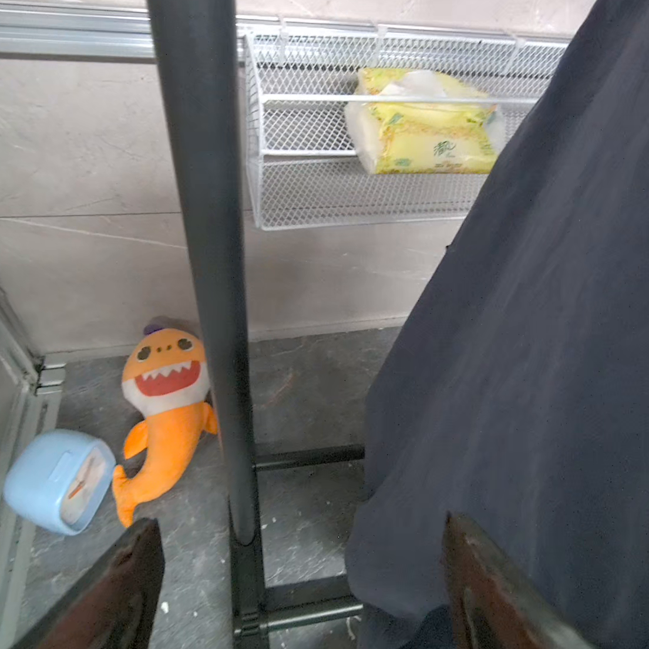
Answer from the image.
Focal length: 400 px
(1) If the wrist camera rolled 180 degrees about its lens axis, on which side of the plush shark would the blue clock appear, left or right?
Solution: right
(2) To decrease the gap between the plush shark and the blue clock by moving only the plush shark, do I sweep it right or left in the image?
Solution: left
